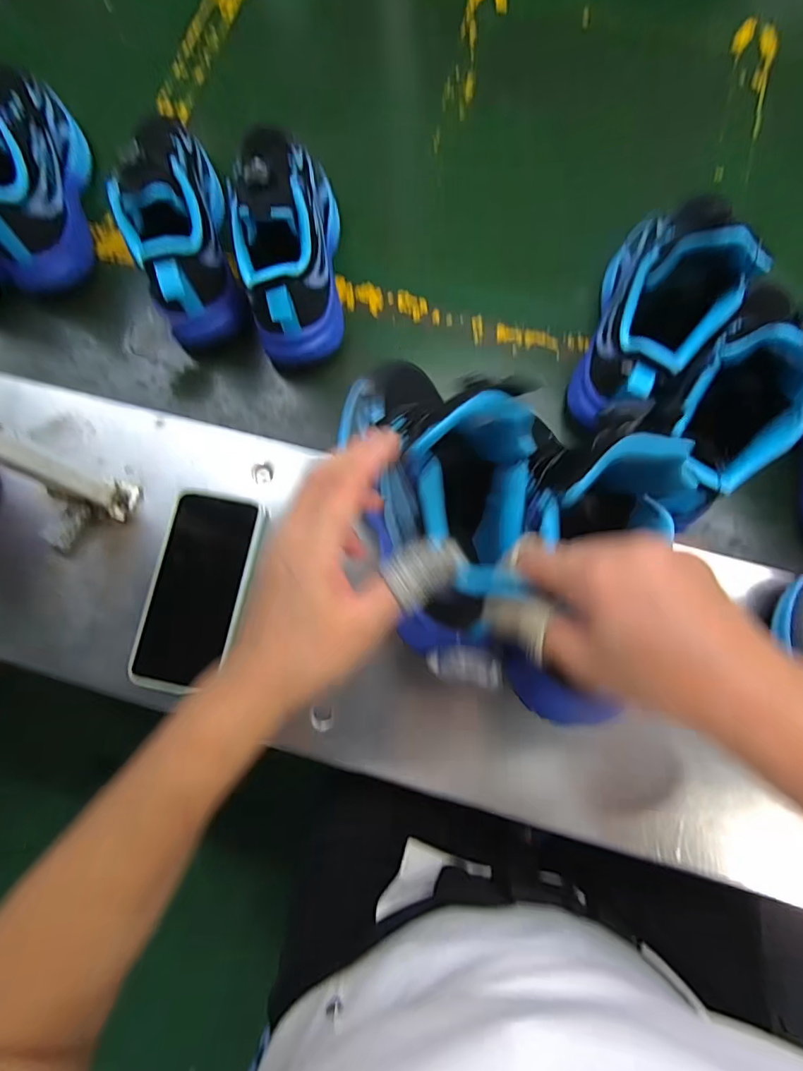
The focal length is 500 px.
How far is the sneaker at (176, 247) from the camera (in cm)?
46.1
